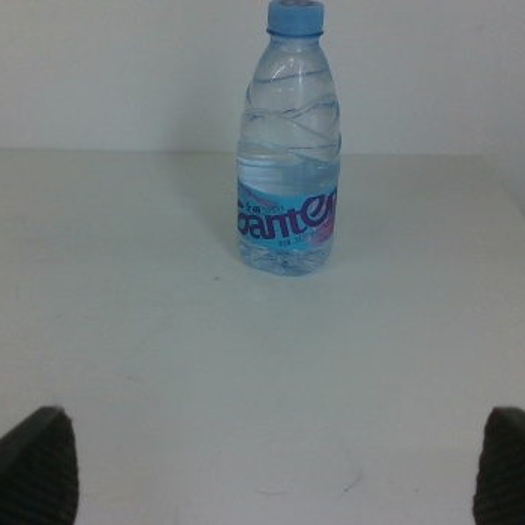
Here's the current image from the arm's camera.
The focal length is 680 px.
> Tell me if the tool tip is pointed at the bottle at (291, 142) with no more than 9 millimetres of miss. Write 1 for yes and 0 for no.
0
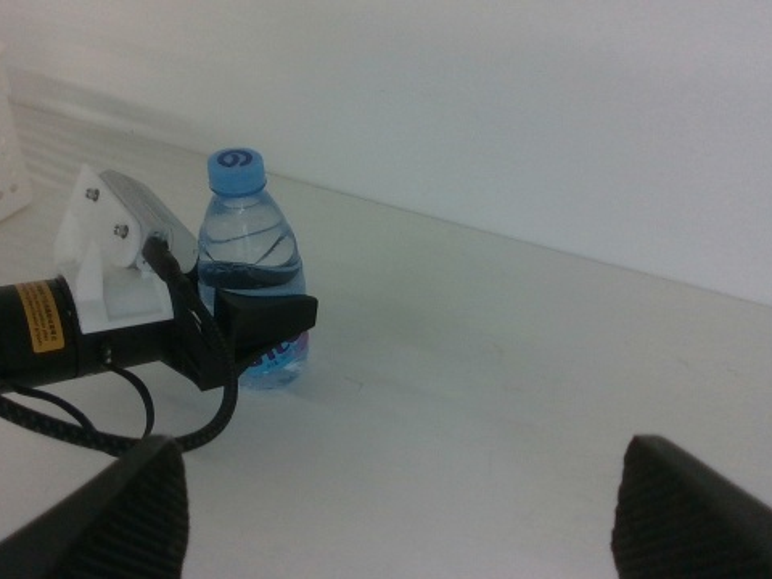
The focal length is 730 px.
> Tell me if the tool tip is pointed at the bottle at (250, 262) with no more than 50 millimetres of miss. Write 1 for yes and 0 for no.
0
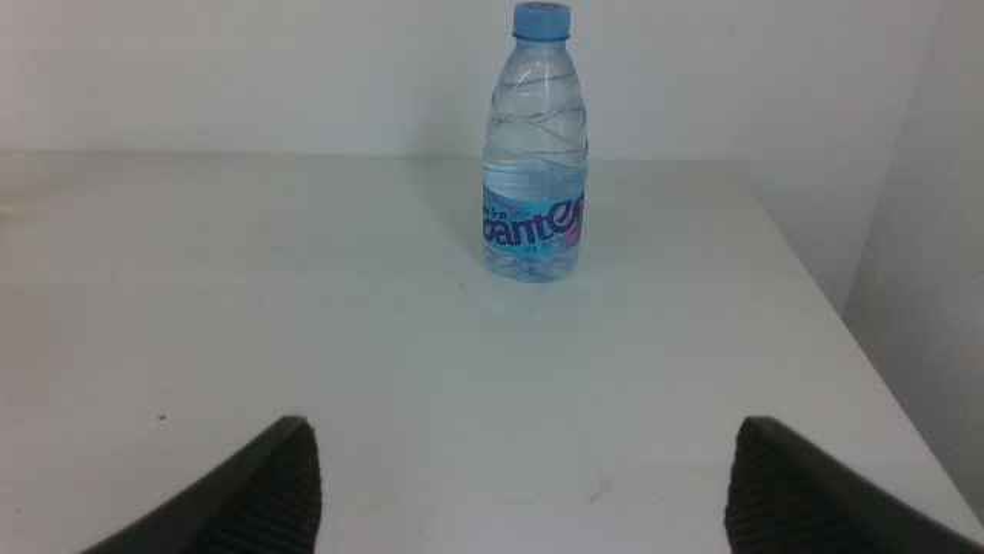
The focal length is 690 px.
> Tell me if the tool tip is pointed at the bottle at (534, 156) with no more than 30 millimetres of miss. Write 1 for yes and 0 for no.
1
